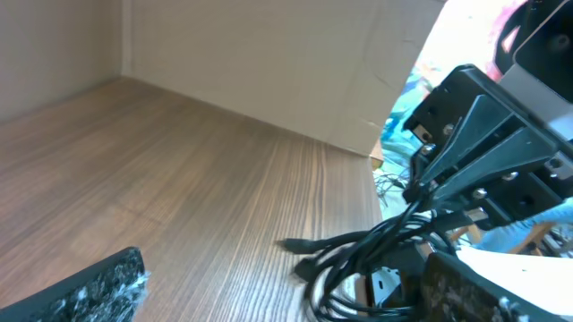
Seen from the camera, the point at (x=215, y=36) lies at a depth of 78.0 cm.
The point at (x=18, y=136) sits 53.9 cm from the camera.
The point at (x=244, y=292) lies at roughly 41.6 cm from the camera.
